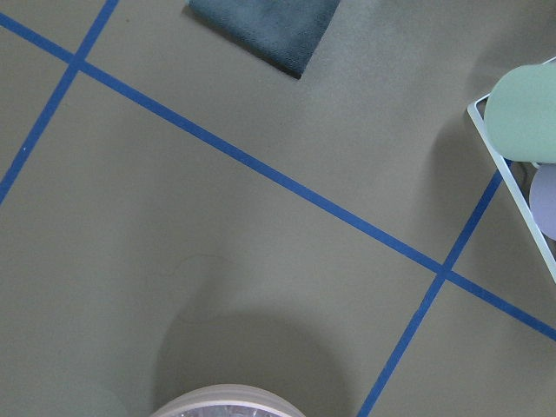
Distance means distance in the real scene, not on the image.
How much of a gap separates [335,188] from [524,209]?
0.184 m

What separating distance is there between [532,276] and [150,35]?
0.433 m

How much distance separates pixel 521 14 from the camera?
0.387 m

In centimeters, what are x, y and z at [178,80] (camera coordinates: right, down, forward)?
(-9.4, -11.8, 37.4)

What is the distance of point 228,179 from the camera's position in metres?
0.379

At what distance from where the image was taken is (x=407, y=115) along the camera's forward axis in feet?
1.262

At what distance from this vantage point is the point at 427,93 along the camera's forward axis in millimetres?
385

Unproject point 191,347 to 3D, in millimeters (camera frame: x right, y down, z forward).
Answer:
(-83, 133, 382)

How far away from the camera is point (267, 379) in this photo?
38.6 centimetres

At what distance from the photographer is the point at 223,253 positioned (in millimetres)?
380

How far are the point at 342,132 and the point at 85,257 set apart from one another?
0.881 feet

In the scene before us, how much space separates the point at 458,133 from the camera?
0.388m

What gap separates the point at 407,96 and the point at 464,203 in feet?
0.385

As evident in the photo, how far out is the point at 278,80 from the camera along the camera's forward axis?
0.378 m

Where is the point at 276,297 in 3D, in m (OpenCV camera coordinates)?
(-0.002, 0.086, 0.384)

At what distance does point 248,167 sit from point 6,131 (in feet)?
0.733

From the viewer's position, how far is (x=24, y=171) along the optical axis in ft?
1.212

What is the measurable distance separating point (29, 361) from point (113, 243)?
0.136 metres
